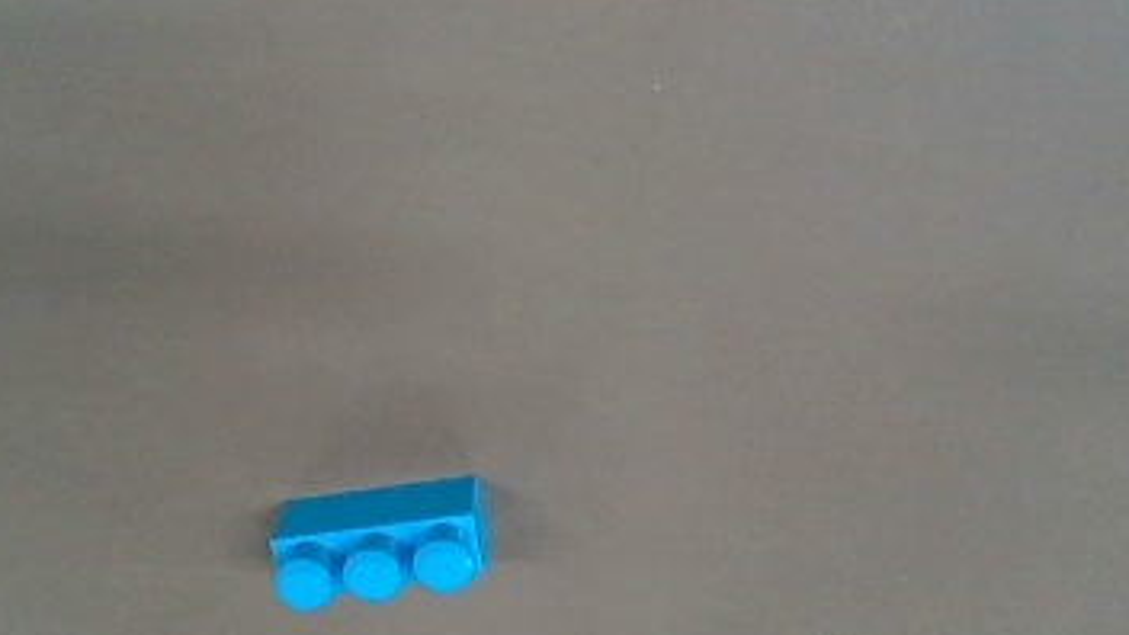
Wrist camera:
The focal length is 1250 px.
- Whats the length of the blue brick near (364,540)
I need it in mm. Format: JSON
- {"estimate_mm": 93}
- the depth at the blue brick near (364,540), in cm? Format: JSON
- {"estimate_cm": 55.9}
